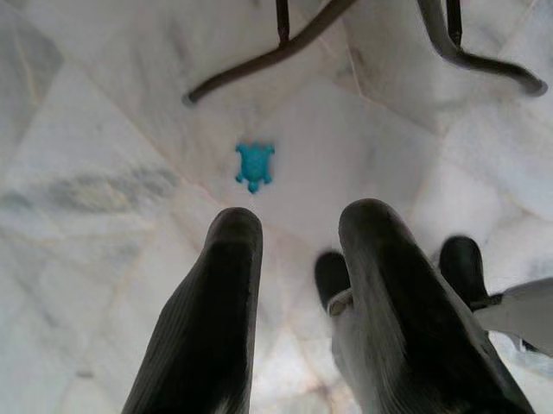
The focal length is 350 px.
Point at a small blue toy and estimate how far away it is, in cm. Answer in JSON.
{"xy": [255, 164], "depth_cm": 64.1}
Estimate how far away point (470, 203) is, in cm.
63.1
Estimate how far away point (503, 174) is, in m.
0.628
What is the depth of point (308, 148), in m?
0.646
